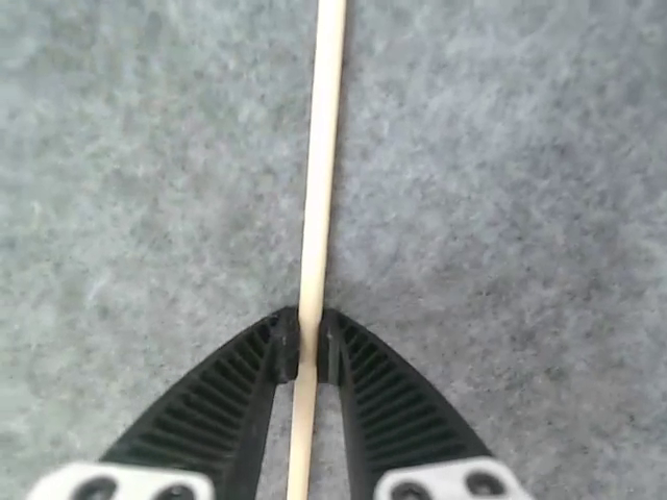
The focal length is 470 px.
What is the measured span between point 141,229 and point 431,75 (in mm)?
72

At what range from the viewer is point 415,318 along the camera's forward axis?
11.9cm

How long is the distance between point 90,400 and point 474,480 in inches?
3.68

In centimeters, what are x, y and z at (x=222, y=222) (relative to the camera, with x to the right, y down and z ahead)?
(-2.7, -0.6, 10.7)

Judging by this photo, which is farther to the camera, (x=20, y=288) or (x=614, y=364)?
(x=614, y=364)

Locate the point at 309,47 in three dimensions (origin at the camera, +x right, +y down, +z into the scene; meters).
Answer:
(-0.007, -0.042, 0.097)

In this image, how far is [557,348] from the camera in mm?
126

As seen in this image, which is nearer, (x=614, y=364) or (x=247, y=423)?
(x=247, y=423)

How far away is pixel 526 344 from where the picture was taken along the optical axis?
0.409 feet

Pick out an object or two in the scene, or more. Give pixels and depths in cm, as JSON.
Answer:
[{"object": "chopstick", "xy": [326, 156], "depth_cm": 10.2}]

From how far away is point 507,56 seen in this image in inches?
4.01

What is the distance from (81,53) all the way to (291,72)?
41 millimetres

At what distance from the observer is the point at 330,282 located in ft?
0.373

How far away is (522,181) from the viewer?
111mm

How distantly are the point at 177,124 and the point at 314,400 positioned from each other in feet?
0.242

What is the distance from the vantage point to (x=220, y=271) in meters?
0.110

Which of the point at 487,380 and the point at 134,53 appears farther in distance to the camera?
the point at 487,380

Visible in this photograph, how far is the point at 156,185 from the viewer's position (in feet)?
0.337
